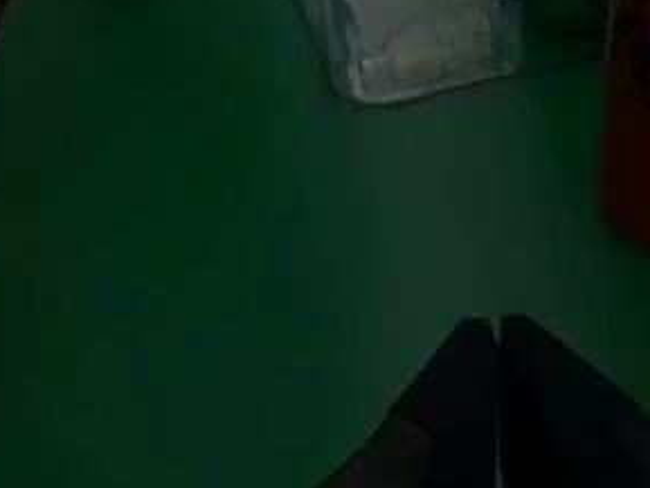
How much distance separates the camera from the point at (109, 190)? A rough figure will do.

Approximately 34 cm

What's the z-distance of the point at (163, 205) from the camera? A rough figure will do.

Approximately 32 cm

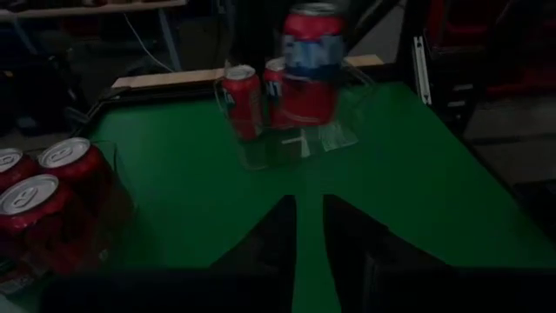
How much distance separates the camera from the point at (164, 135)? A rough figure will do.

Approximately 58 cm

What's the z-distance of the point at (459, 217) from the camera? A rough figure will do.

Approximately 38 cm

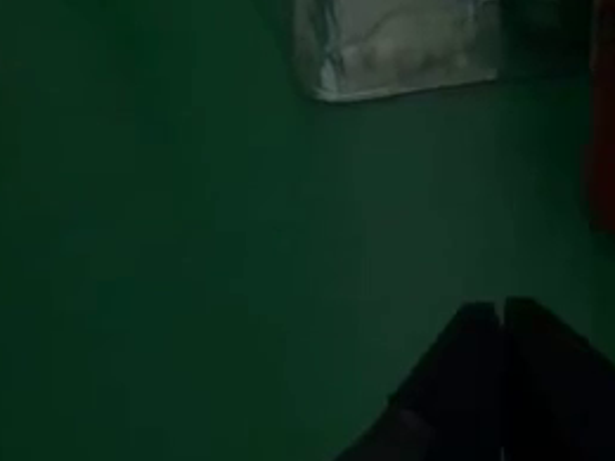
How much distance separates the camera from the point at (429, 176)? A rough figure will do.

Approximately 29 cm

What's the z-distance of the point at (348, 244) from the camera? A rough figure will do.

Approximately 28 cm

